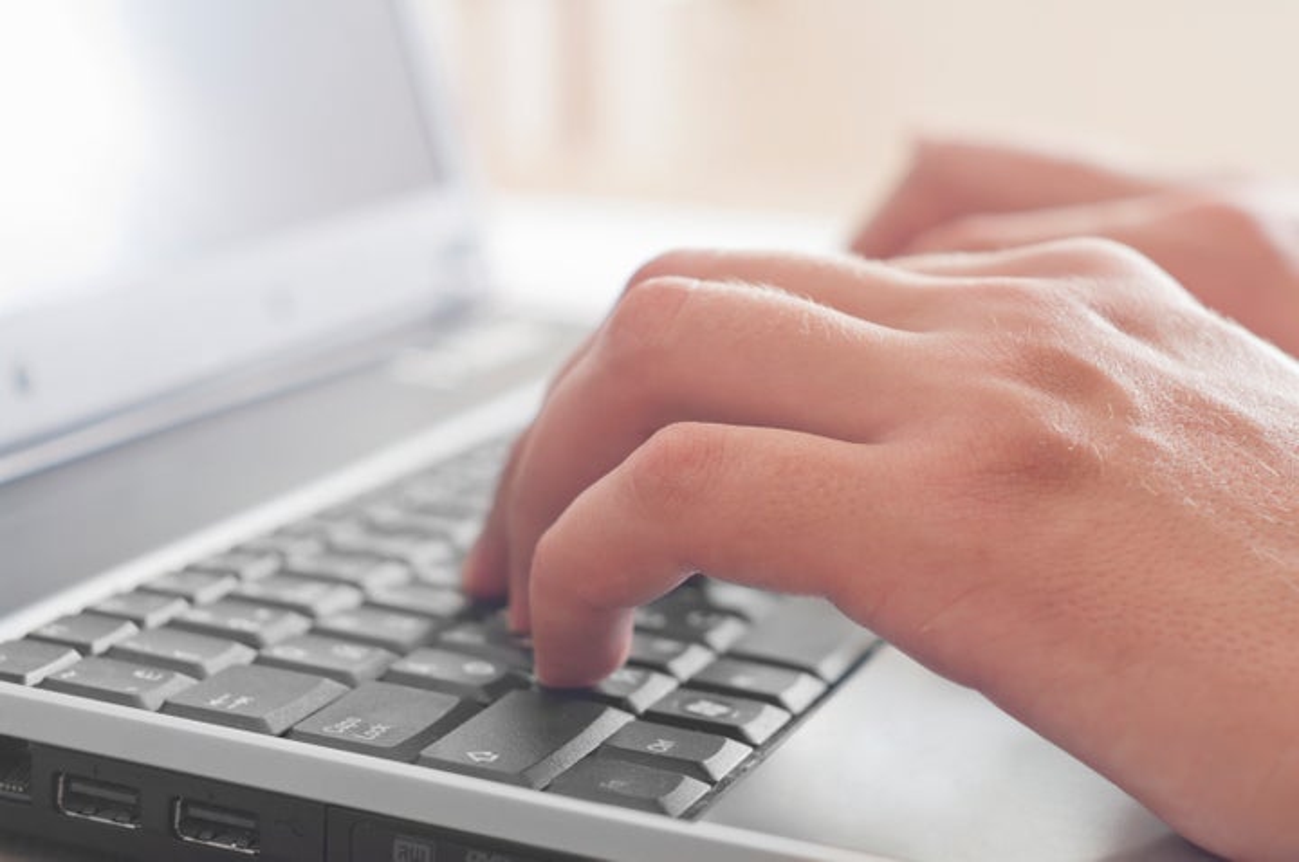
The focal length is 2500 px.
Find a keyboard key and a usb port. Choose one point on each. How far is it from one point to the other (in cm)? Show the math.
Keyboard key: pixel (525, 738), depth ≈ 30.4 cm
Usb port: pixel (217, 826), depth ≈ 29.8 cm
Difference across the image ≈ 3.8 cm
Depth difference = 30.4 − 29.8 = 0.6 cm
Total distance = √(difference across the image² + depth difference²) = √(3.8² + 0.6²) = 3.8 cm
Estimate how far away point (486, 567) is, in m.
0.361
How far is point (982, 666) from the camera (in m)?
0.295
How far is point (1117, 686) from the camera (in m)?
0.289
